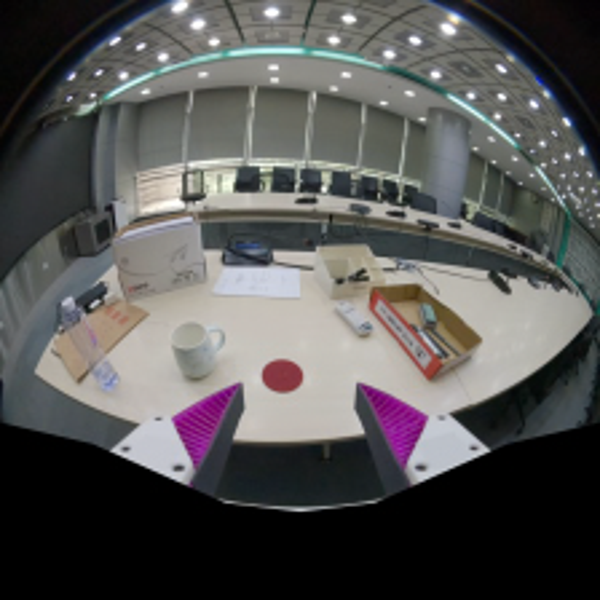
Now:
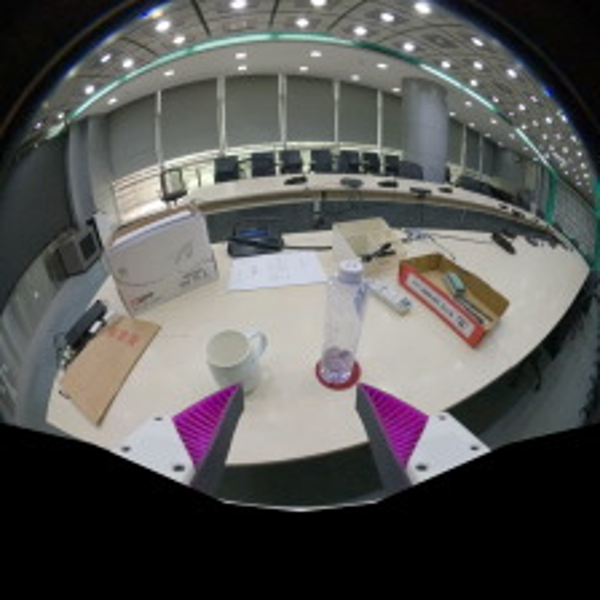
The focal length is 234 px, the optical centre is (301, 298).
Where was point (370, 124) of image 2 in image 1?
[394, 152]
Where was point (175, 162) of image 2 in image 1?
[199, 164]
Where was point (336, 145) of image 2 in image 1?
[357, 170]
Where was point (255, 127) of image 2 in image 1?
[281, 141]
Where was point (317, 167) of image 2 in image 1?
[334, 189]
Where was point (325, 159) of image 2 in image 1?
[344, 182]
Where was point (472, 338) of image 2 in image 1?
[429, 370]
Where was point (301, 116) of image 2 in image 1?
[326, 136]
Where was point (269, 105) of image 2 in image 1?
[296, 121]
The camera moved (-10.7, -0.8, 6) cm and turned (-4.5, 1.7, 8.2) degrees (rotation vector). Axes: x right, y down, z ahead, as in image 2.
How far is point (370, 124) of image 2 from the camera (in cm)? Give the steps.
Same point in image 1: (394, 152)
Lens distortion: too large to triangulate
Estimated depth ≈ 461.2 cm
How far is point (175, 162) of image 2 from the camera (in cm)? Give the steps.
Same point in image 1: (199, 164)
Lens distortion: too large to triangulate
Estimated depth ≈ 373.4 cm
